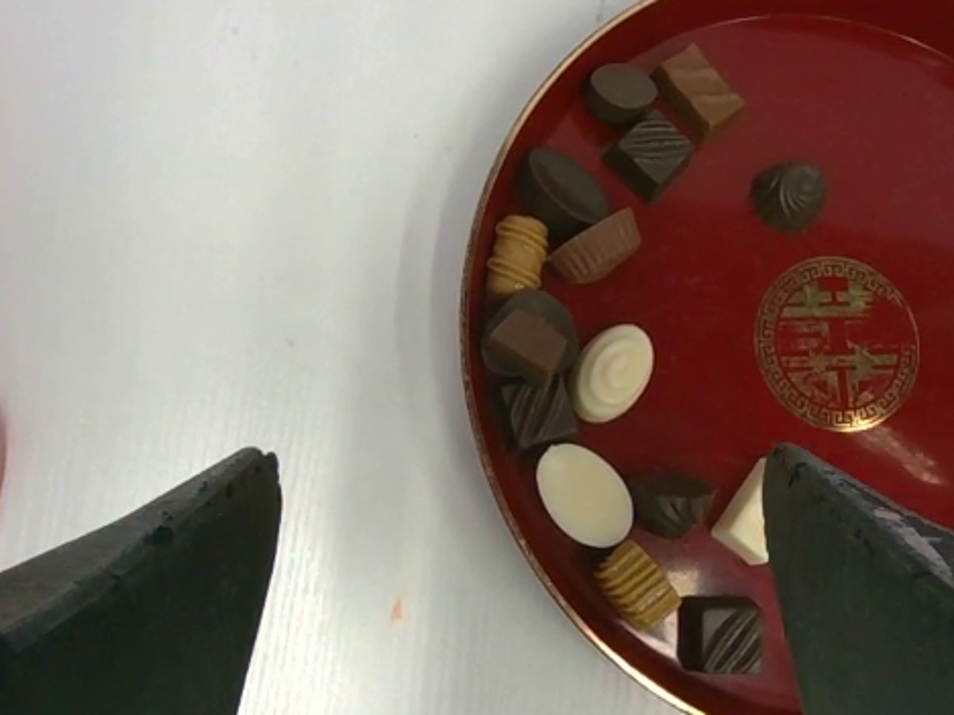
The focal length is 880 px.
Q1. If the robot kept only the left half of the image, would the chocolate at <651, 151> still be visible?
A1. No.

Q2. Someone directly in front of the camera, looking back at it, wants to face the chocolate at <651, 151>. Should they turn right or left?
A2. Left.

